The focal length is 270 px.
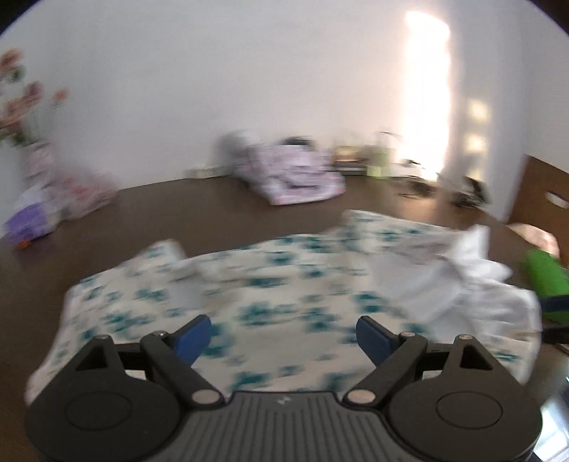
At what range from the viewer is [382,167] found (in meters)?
0.673

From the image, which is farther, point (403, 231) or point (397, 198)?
point (397, 198)

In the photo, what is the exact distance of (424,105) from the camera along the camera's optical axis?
705 mm

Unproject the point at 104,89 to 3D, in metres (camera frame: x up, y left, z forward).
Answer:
(0.492, 0.533, 0.524)

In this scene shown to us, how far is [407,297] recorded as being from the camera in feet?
0.789

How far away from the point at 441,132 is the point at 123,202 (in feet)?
3.450

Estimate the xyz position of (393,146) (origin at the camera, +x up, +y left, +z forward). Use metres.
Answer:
(0.368, -0.364, 0.779)

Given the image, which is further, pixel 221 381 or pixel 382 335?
pixel 221 381

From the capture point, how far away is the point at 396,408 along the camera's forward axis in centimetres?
5.3

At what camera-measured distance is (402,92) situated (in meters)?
0.679

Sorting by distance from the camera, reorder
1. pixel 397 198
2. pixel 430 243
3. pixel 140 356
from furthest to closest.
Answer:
pixel 397 198 > pixel 430 243 > pixel 140 356

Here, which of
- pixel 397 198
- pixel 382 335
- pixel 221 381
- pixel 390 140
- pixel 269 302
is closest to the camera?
pixel 382 335

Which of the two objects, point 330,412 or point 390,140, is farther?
point 390,140

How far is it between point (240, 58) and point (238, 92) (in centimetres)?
10.5

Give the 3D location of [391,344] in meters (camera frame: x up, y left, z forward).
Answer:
(-0.036, -0.043, 0.096)

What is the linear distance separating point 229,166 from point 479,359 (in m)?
0.749

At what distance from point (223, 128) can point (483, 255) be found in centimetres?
70.8

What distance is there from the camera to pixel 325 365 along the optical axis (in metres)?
0.186

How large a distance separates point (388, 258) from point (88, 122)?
876 millimetres

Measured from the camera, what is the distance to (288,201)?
19.56 inches

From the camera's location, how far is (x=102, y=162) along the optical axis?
25.41 inches

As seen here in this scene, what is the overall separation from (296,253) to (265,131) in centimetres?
53.2

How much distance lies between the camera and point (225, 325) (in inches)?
8.53
